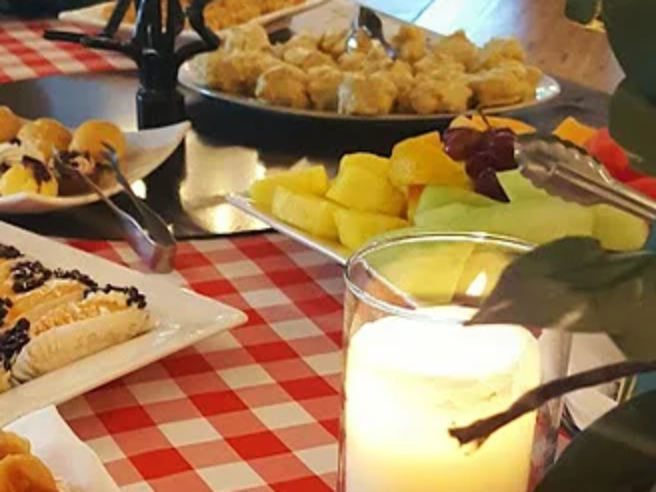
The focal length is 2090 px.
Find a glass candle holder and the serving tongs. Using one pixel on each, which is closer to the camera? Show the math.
Glass candle holder: at (417, 451), depth: about 94.4 cm
Serving tongs: at (135, 221), depth: about 139.4 cm
Comparison: 94.4 < 139.4
Closer to the camera: glass candle holder
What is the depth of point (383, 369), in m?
0.940
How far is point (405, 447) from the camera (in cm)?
94.6
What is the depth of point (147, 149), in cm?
155.1
